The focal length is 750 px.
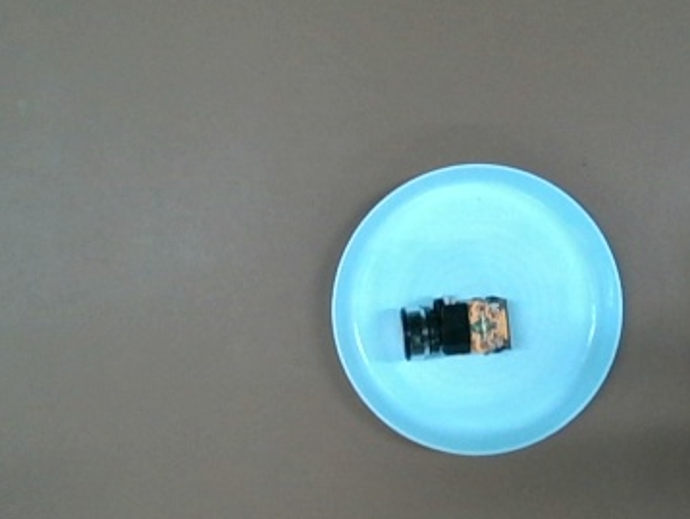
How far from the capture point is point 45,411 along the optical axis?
1.649ft

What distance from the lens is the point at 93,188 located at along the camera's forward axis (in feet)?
1.658

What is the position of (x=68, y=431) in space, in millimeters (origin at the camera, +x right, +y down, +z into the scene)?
(-182, 114, 502)

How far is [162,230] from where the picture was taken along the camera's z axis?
1.648 ft

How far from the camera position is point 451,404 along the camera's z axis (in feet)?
1.589

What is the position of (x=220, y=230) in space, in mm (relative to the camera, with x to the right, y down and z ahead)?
(-81, -18, 500)

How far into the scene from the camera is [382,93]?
497 millimetres

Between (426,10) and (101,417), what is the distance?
1.125 feet

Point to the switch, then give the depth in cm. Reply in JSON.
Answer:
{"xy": [457, 328], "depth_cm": 46.1}

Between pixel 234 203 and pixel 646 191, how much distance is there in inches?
10.75

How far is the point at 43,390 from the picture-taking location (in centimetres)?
50.3

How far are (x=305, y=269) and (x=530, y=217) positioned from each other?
5.97 inches

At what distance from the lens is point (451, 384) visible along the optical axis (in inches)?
19.10

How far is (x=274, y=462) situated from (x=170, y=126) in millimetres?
231

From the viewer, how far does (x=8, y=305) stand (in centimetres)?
50.6
